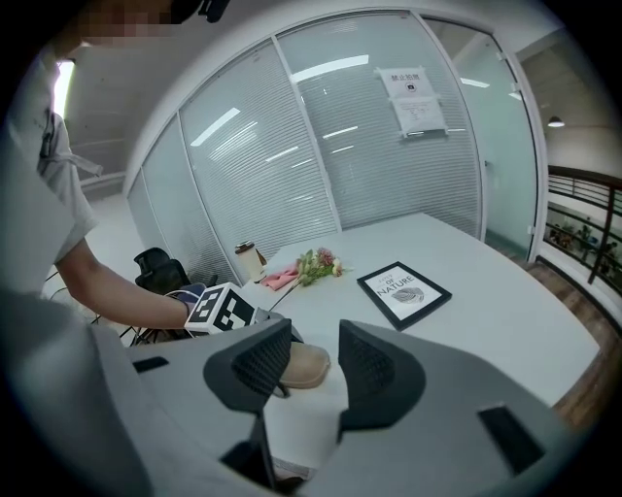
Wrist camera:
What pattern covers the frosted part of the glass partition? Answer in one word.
Stripes

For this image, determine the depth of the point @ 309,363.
20.0 cm

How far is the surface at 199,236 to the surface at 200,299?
150.4 cm

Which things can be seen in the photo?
There is a white table, a black-framed print, a bunch of flowers, a cup with a dark lid, a tan object, a dark chair, a glass partition with paper signs, and part of a person.

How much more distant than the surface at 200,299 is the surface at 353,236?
62.8 cm

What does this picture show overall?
A wide-angle view past a gripper's dark jaws shows a white table with a few items on it, beside a glass partition in an indoor space.

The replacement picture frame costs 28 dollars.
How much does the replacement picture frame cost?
28 dollars

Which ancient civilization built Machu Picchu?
The Inca

